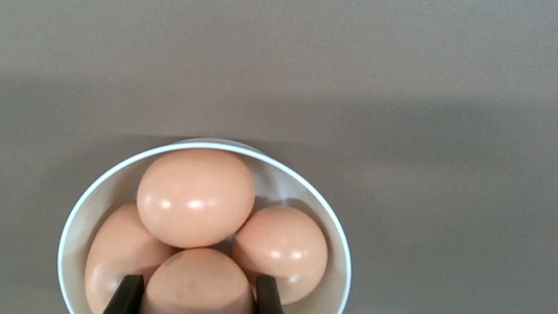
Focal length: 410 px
lens-to-white bowl distance: 186 mm.
width of the orange-brown egg seen at (196, 192) in scene: 47 mm.
the orange-brown egg seen at (196, 192) z-depth: 152 mm.
